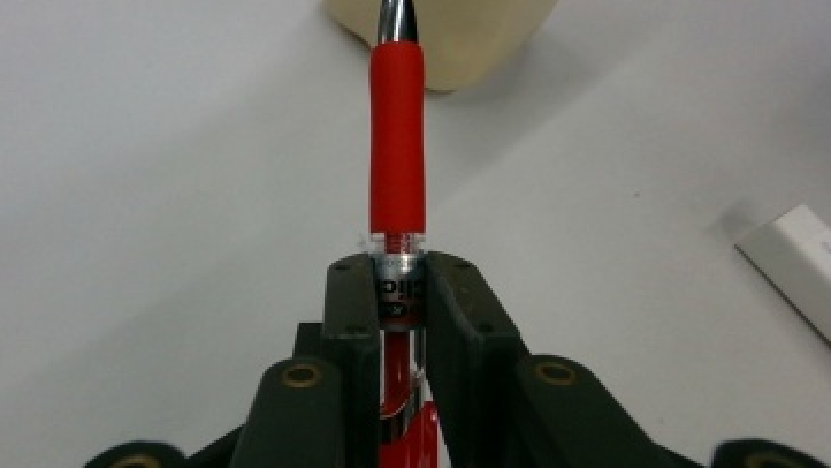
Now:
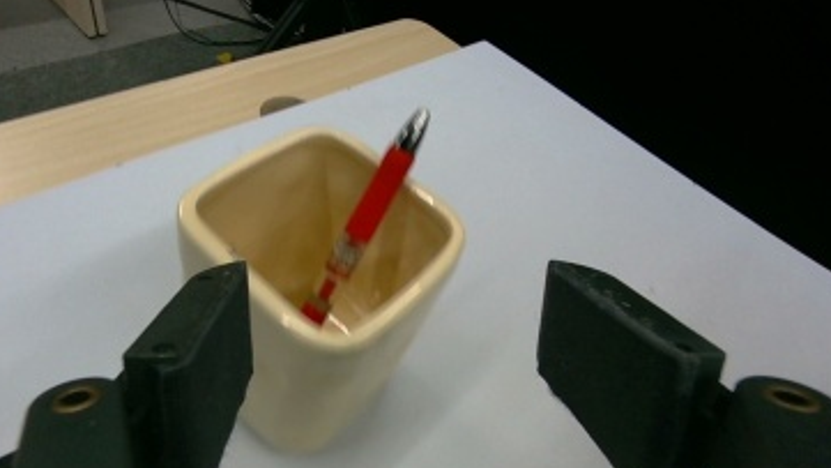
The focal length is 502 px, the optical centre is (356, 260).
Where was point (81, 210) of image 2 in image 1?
out of view
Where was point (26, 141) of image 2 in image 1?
out of view
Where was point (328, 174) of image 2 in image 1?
out of view
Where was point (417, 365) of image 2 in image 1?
[565, 33]
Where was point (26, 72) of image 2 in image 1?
out of view
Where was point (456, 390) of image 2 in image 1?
[610, 60]
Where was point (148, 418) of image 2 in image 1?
on the gripper
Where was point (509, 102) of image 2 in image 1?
out of view
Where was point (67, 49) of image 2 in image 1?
out of view
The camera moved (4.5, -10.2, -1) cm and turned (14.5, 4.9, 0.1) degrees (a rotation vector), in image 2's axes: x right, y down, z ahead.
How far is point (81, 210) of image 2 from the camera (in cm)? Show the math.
Same point in image 1: out of view, so can't triangulate
Estimated depth ≈ 29.5 cm
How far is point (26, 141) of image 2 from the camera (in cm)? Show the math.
Same point in image 1: out of view, so can't triangulate
Estimated depth ≈ 34.8 cm
